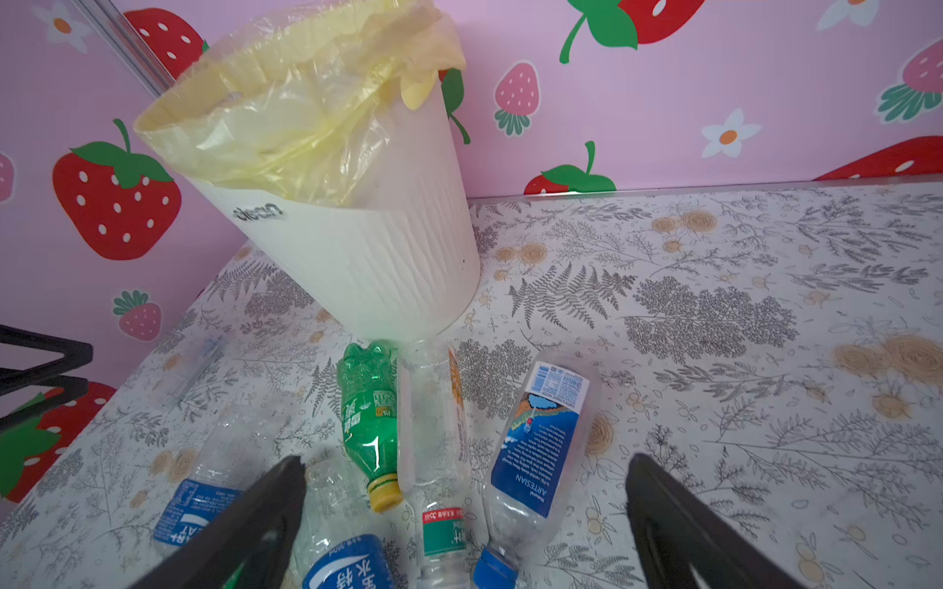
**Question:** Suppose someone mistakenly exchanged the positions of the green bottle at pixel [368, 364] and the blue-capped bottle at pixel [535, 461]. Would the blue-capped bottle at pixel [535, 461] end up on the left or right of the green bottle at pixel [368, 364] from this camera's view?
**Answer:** Left

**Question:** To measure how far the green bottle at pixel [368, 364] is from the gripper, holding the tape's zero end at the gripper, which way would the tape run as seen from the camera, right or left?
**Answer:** Left

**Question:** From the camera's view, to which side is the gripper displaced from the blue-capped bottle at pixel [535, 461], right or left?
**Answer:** Left

